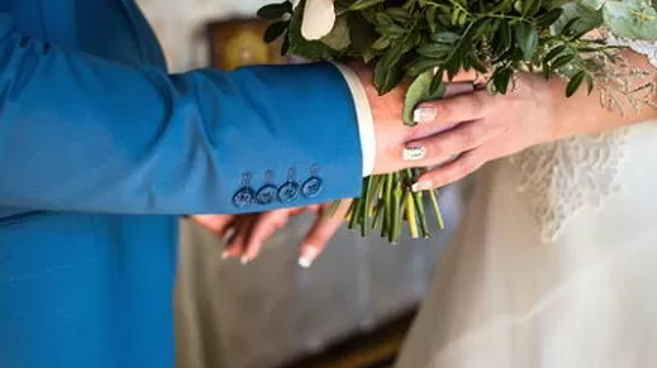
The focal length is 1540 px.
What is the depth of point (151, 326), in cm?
122.2
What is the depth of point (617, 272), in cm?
126.6
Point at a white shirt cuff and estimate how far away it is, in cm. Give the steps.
Pixel: (361, 117)
Edges: (346, 68), (370, 174)
Apparent size = √((370 − 346)² + (174 − 68)²) = 109 px
True size ≈ 7.8 cm
Depth = focal length × true size ÷ apparent size = 1540 × 7.8 ÷ 109 = 110.2 cm
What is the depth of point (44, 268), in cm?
110.6
